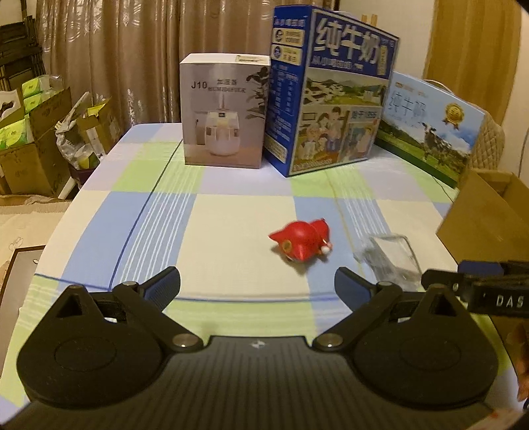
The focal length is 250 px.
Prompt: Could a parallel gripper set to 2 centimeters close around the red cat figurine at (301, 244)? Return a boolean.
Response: false

